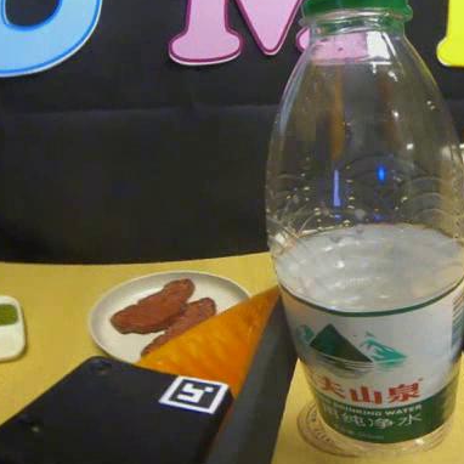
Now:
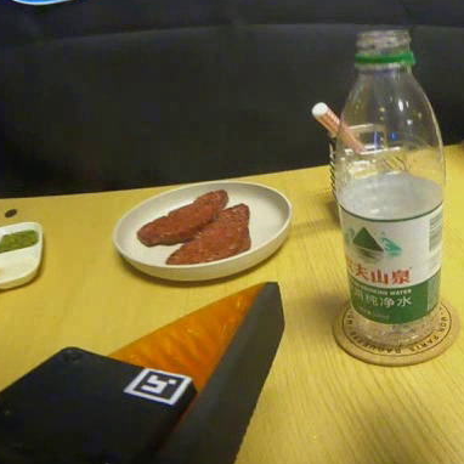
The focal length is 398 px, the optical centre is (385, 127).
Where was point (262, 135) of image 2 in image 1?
[225, 217]
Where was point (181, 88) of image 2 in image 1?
[141, 169]
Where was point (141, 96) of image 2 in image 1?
[102, 176]
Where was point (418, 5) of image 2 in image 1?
hidden
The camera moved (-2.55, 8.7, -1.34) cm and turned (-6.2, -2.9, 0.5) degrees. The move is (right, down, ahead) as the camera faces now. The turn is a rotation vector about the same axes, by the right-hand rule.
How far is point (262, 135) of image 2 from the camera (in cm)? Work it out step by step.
In image 1: (225, 217)
Lens distortion: too large to triangulate
Depth by eye ≈ 62.2 cm
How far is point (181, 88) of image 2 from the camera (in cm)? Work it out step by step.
In image 1: (141, 169)
Lens distortion: too large to triangulate
Depth by eye ≈ 54.6 cm
